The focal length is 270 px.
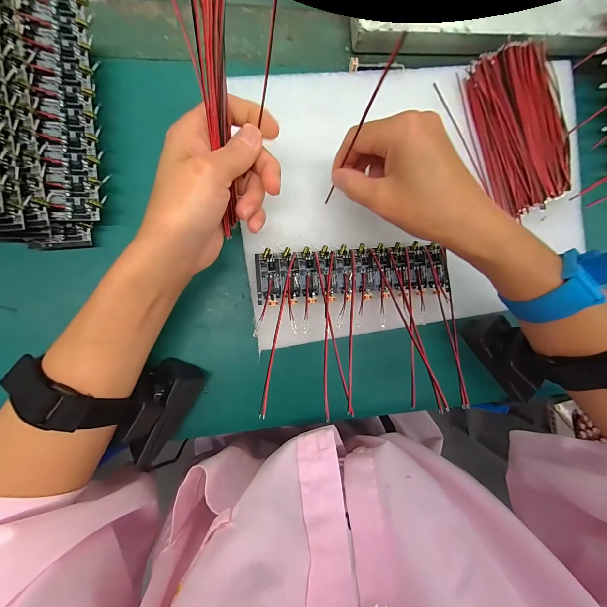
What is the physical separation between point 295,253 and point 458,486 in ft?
0.719

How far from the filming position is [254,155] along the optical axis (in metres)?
0.171

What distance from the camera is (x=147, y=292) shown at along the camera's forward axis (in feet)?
0.520

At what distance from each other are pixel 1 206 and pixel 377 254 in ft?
0.848

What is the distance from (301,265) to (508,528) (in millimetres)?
225

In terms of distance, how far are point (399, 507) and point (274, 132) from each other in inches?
9.99

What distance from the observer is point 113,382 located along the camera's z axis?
0.560 feet

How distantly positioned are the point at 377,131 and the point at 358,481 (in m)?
0.228

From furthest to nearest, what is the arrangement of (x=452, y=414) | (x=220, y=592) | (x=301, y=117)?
(x=452, y=414)
(x=301, y=117)
(x=220, y=592)

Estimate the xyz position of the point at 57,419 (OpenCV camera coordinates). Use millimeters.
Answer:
(-141, 67, 157)

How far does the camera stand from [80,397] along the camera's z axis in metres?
0.160

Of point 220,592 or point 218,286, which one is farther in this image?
point 218,286

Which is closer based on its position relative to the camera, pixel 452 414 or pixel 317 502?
pixel 317 502

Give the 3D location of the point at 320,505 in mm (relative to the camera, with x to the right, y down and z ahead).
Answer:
(11, 131, 178)

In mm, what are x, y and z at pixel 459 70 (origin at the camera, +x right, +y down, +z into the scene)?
(135, -202, 237)

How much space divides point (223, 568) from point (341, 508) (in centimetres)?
7.6

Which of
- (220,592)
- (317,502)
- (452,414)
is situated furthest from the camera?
(452,414)

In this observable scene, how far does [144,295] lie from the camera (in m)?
0.160

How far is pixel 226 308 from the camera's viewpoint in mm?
233

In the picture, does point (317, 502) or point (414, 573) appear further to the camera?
point (317, 502)

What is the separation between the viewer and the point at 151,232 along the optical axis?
0.486 ft

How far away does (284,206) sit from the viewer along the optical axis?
0.736ft

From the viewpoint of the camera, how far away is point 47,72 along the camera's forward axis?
19.3 cm
